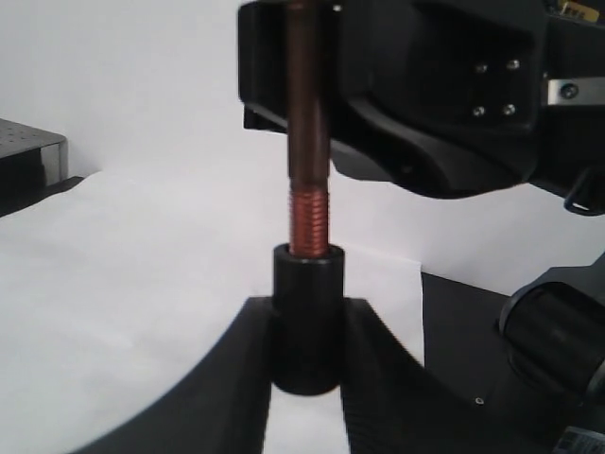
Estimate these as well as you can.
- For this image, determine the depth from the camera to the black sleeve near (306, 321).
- 10.3 cm
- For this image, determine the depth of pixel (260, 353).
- 9.2 cm
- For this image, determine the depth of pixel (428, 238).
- 70.3 cm
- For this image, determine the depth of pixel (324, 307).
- 10.4 cm
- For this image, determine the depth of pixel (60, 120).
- 76.9 cm
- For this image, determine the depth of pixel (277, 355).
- 10.7 cm
